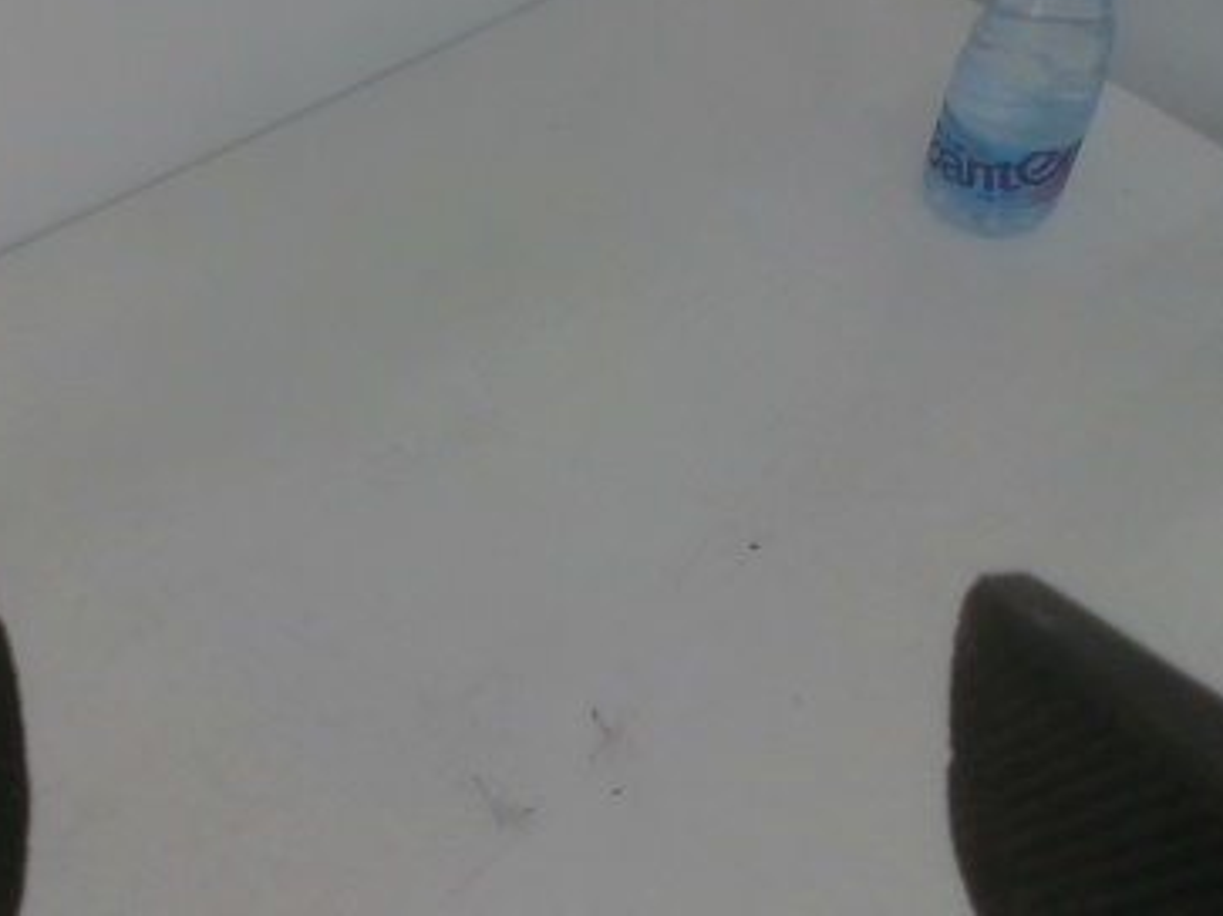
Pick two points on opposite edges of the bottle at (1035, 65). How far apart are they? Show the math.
True span ≈ 6.4 cm
Edge pixels: (969, 40), (1101, 91)
Span in the image = √((1101 - 969)² + (91 - 40)²) = 142 px
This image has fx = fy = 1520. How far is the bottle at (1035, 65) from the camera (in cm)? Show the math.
Distance from the camera = focal length · true span / span in the image = 1520 · 6.4 / 142 = 68.5 cm
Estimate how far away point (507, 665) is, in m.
0.589
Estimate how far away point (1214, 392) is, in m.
0.671
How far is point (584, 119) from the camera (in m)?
0.809
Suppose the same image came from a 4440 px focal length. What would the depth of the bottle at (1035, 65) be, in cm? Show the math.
Distance from the camera = focal length · true span / span in the image = 4440 · 6.4 / 142 = 200.1 cm
